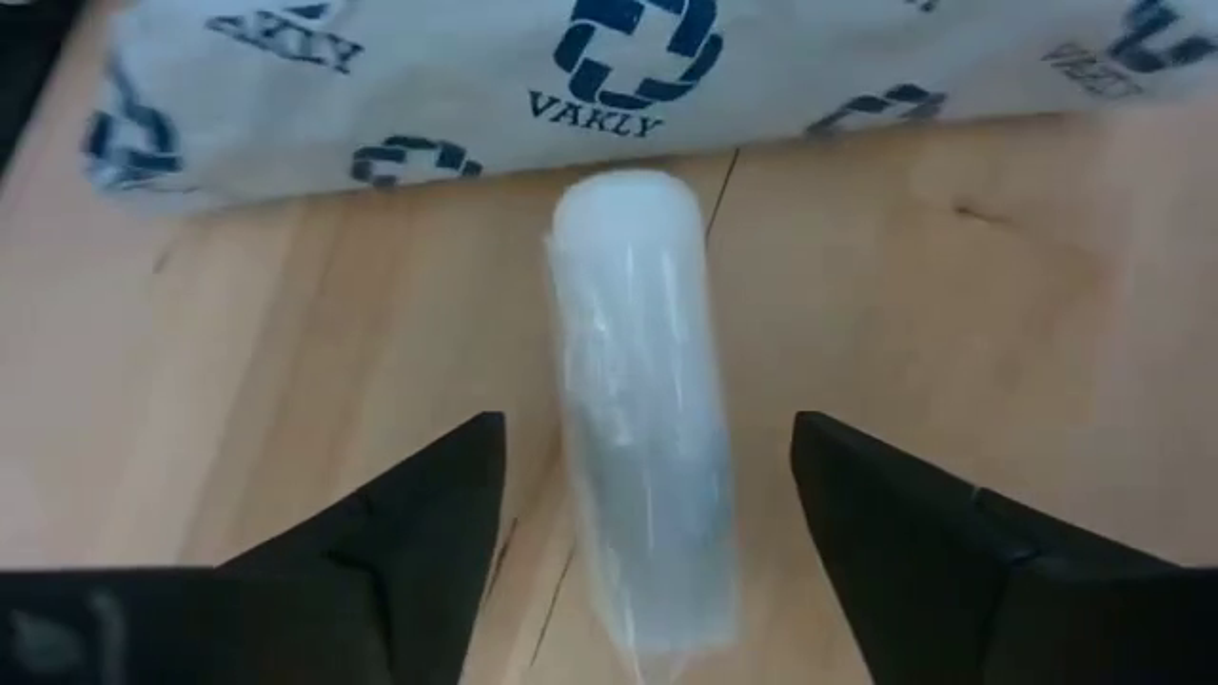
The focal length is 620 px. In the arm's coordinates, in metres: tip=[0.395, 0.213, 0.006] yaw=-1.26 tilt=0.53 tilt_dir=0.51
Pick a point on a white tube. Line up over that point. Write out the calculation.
White tube: at (640, 381)
Going straight down, the gripper lands at: (665, 449)
Error right in the picture ≈ -0.004 m
Error up in the picture ≈ 0.012 m
Picture right, in the arm's axes = (cos(yaw), sin(yaw)) = (cos(-1.26), sin(-1.26)) = (0.306, -0.952)
Picture up, in the arm's axes = (-sin(yaw), cos(yaw)) = (0.952, 0.306)
Move = error right × picture right + error up × picture up = -0.004 × (0.306, -0.952) + 0.012 × (0.952, 0.306) = (0.010, 0.007) m
Goal = tip + move = (0.395, 0.213) + (0.010, 0.007) = (0.405, 0.220) m
Length of the move = √(0.010² + 0.007²) = 0.012 m
Lined up before the move (within 0.02 m)? 0.012 < 0.02, so yes
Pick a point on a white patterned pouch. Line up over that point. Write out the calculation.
White patterned pouch: at (569, 77)
Going straight down, the gripper lands at: (665, 449)
Error right in the picture ≈ -0.013 m
Error up in the picture ≈ 0.056 m
Picture right, in the arm's axes = (cos(yaw), sin(yaw)) = (cos(-1.26), sin(-1.26)) = (0.306, -0.952)
Picture up, in the arm's axes = (-sin(yaw), cos(yaw)) = (0.952, 0.306)
Move = error right × picture right + error up × picture up = -0.013 × (0.306, -0.952) + 0.056 × (0.952, 0.306) = (0.049, 0.030) m
Goal = tip + move = (0.395, 0.213) + (0.049, 0.030) = (0.444, 0.243) m
Length of the move = √(0.049² + 0.030²) = 0.057 m
Lined up before the move (within 0.02 m)? 0.057 ≥ 0.02, so no
